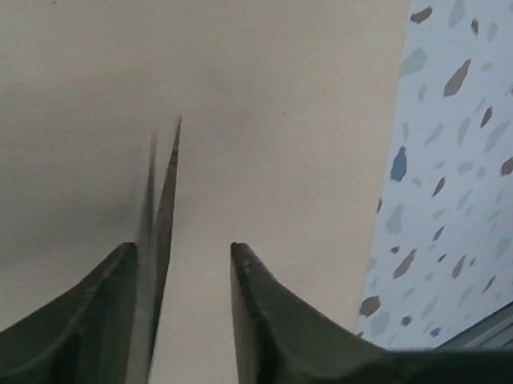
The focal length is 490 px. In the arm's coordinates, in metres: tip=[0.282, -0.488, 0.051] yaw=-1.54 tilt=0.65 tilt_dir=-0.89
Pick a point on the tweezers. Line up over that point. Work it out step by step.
Tweezers: pixel (166, 198)
Spot straight below the gripper: (141, 206)
Error right in the picture ~ 0.010 m
Error up in the picture ~ 0.000 m
Picture right, in the arm's axes = (cos(yaw), sin(yaw)) = (cos(-1.54), sin(-1.54)) = (0.031, -1.000)
Picture up, in the arm's axes = (-sin(yaw), cos(yaw)) = (1.000, 0.031)
Move = error right * picture right + error up * picture up = 0.010 * (0.031, -1.000) + 0.000 * (1.000, 0.031) = (0.000, -0.010) m
Goal = tip + move = (0.282, -0.488) + (0.000, -0.010) = (0.282, -0.498) m
Length of the move = sqrt(0.000**2 + (-0.010)**2) = 0.010 m
Lined up to begin with (within 0.02 m)? 0.010 < 0.02, so yes
